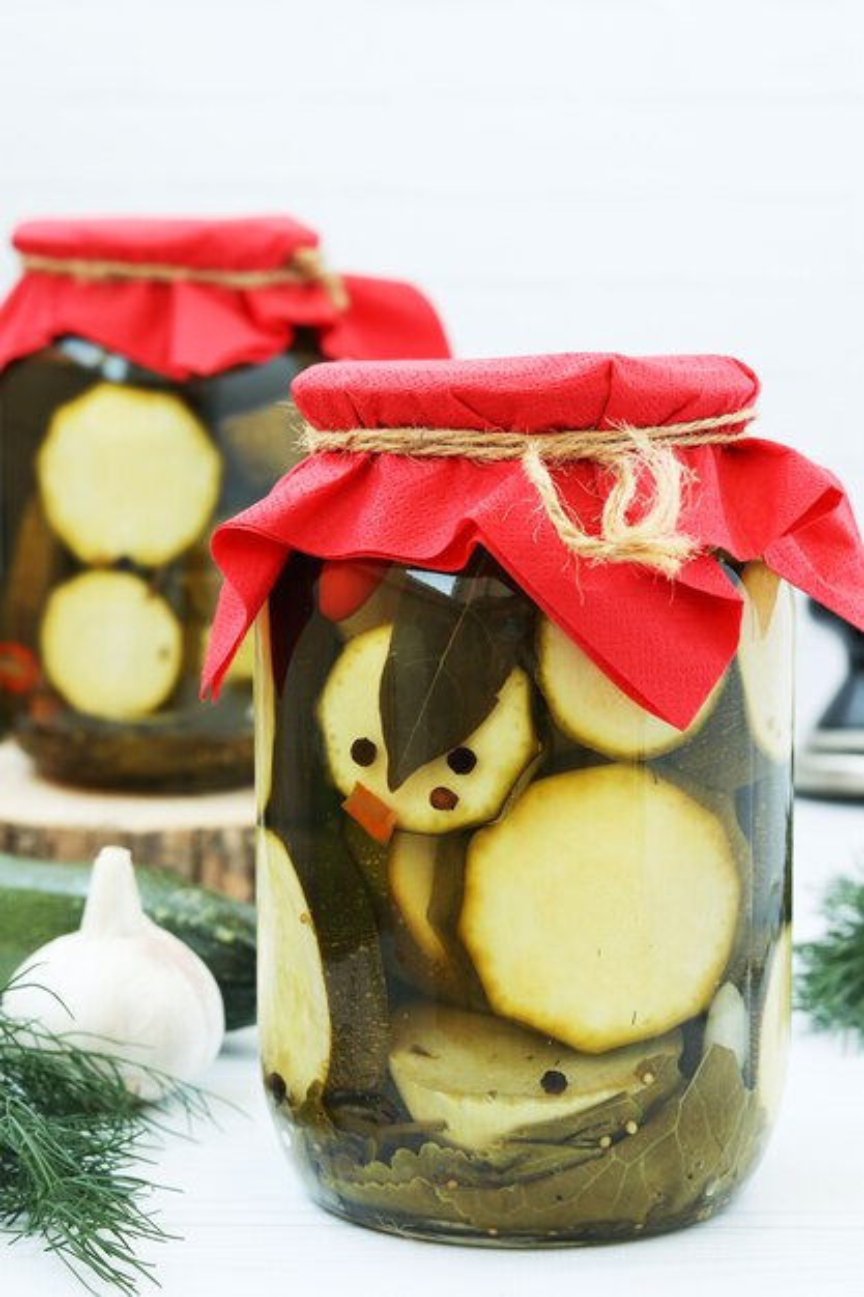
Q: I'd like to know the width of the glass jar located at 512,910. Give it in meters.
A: About 0.108 meters.
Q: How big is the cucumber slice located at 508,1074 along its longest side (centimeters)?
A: Maybe 5.7 centimeters.
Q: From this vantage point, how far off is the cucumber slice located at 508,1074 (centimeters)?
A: It's roughly 72.3 centimeters from the lens.
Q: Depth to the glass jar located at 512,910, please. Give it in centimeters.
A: Its depth is about 71.8 centimeters.
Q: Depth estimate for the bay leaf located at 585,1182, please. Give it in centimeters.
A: Around 72.7 centimeters.
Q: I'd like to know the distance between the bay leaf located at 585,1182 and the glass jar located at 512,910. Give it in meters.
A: My estimate is 0.058 meters.
